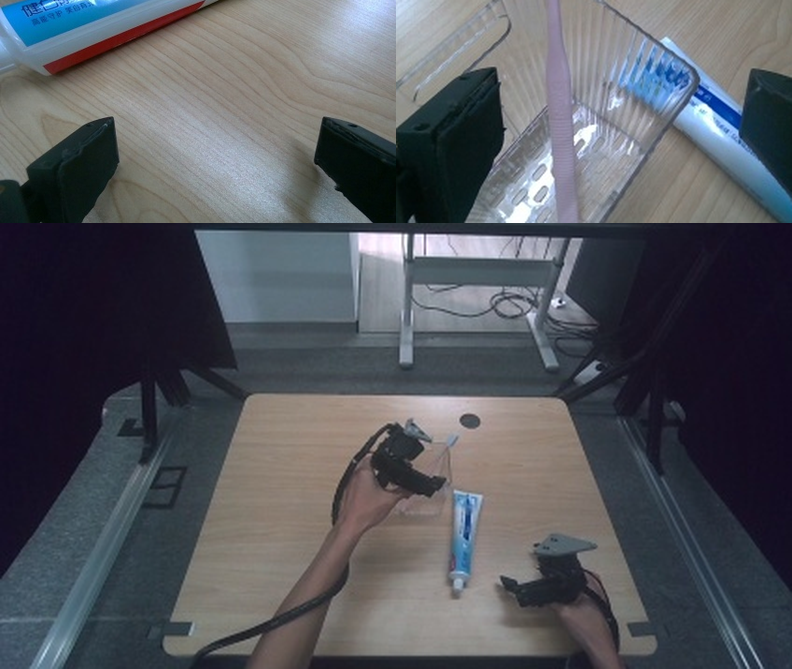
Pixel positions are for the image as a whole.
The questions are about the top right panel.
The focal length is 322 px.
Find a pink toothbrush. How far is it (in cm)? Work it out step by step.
Position in the image: (561, 107)
Edge pixels: (545, 80), (569, 79)
Size in pixels = sqrt((569 - 545)^2 + (80 - 79)^2) = 24 px
True size: about 1.2 cm
Distance = focal length * true size / size in pixels = 322 * 1.2 / 24 = 16.1 cm
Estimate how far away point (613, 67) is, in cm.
17.3
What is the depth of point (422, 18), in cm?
27.0
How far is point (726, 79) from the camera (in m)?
0.256
